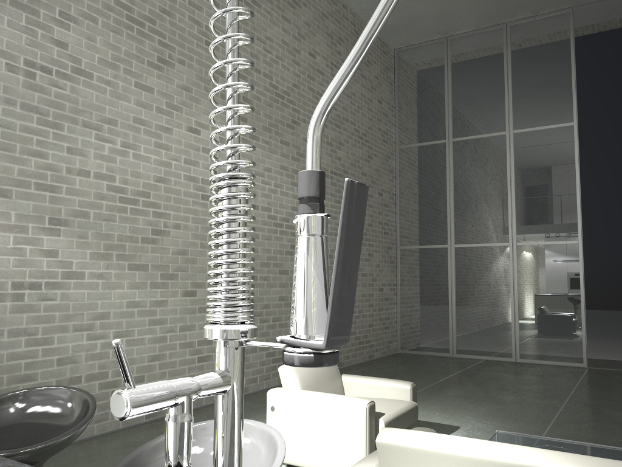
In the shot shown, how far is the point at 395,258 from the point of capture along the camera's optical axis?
10423 millimetres

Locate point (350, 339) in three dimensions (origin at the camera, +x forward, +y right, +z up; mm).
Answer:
(8703, 643, -1703)

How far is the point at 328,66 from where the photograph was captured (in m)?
8.45

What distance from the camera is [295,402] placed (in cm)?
385

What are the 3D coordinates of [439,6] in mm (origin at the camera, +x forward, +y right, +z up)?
(9152, 2183, 3844)

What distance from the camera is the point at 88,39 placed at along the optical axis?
4740 mm

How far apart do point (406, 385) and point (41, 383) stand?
9.46 feet

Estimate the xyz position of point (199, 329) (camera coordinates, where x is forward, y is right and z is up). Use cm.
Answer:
(577, -119, -103)

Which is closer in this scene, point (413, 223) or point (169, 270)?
point (169, 270)

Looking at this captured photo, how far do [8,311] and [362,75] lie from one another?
7187 mm

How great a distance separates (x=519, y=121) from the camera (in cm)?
944

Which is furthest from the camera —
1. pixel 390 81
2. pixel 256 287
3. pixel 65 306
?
pixel 390 81

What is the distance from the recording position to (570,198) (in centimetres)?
892

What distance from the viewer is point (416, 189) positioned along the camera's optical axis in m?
10.3

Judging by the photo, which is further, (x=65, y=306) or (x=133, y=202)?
(x=133, y=202)

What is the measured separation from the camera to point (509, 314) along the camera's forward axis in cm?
927

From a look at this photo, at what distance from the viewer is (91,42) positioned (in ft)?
15.6

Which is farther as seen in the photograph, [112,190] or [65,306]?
[112,190]

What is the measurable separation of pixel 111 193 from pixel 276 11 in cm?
382

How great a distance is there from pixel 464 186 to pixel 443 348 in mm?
2967

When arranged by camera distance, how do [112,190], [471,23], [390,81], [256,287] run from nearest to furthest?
[112,190] < [256,287] < [471,23] < [390,81]

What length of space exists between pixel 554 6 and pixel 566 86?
1377mm

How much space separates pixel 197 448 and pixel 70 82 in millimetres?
3963
